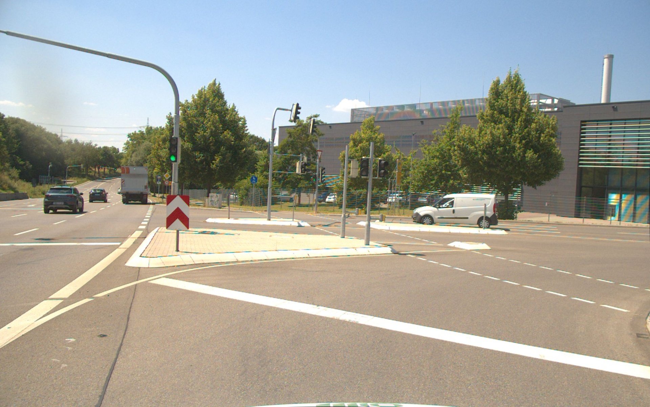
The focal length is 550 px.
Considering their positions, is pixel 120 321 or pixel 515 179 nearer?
pixel 120 321

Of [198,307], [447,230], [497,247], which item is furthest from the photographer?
[447,230]

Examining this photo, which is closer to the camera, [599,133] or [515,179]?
[515,179]

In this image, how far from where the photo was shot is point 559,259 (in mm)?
17483

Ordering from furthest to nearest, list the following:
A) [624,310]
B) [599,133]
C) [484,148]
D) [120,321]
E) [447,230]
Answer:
1. [599,133]
2. [484,148]
3. [447,230]
4. [624,310]
5. [120,321]

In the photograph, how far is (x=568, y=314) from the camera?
26.6 feet

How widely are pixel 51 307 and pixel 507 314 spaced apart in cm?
627

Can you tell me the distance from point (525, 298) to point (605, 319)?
1678 mm

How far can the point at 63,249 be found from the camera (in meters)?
13.8

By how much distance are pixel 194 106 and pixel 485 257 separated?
131 feet

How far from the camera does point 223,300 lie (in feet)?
25.9

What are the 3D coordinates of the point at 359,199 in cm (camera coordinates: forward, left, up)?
(5639, -295, 1)

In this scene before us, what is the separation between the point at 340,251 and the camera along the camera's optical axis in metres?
15.5

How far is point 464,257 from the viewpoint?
16639mm

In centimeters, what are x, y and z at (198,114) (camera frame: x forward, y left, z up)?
(5088, 1230, 760)

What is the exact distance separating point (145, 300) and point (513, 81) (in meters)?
35.8

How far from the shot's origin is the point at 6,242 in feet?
49.8

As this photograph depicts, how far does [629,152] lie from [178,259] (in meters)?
56.0

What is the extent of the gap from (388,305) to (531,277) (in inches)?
240

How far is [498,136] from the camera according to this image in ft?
121

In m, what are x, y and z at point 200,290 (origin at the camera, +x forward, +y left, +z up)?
(8.64, 2.04, -1.36)

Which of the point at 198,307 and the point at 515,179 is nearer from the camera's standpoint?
the point at 198,307

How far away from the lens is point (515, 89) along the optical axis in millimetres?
38183
